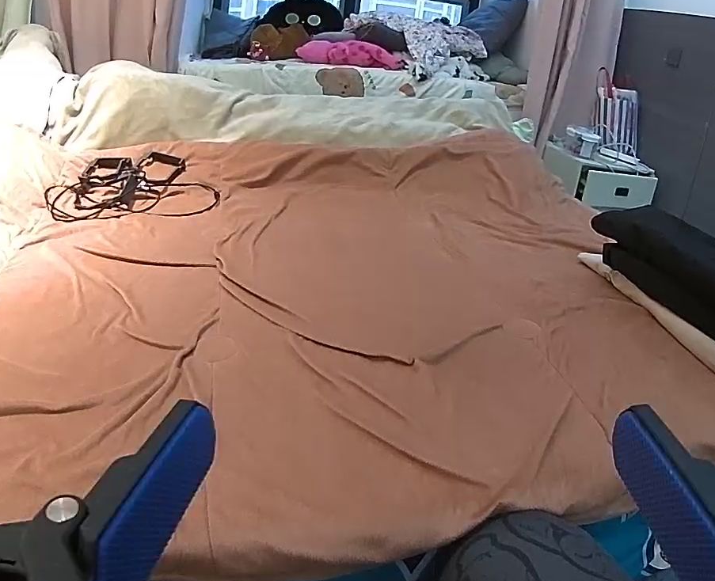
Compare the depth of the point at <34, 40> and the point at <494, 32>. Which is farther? The point at <494, 32>.
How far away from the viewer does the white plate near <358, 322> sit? I can't answer that: there isn't a white plate in the photo.
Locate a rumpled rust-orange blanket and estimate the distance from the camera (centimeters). <334, 286>, 65.9 cm
